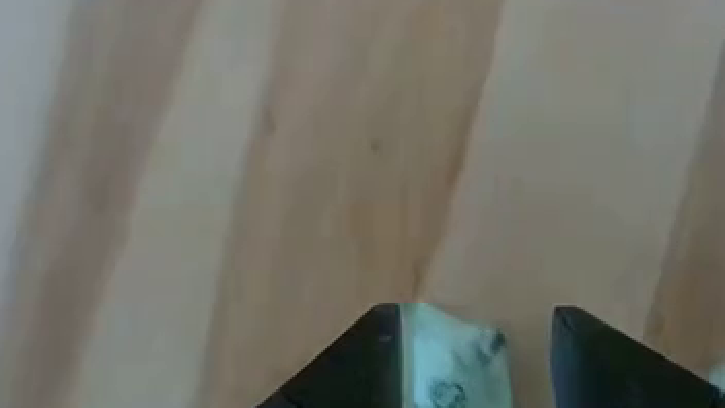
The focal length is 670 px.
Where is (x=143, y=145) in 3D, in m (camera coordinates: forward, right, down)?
(0.141, -0.045, -0.012)

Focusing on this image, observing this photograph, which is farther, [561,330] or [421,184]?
[421,184]

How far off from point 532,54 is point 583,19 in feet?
0.039

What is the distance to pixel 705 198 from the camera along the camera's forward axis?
0.125 m

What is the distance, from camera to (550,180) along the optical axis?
0.424 feet

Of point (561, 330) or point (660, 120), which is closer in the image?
point (561, 330)

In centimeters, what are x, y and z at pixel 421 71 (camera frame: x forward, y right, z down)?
(13.2, 1.2, -2.6)

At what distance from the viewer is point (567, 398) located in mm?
94

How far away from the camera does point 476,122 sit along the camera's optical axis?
0.131 m

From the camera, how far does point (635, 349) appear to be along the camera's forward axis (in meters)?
0.085

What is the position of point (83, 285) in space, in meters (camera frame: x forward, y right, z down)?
(0.144, -0.058, 0.017)

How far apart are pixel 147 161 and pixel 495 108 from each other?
0.236 feet

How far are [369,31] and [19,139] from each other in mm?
77

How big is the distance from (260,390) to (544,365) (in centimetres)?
5.9

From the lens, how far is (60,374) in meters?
0.146

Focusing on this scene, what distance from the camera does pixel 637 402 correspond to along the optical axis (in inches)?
2.77

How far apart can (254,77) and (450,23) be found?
0.041 m

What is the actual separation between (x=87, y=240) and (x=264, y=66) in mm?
52

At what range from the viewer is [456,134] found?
0.432 feet

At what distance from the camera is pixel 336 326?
0.449 feet

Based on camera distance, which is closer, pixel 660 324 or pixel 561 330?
pixel 561 330
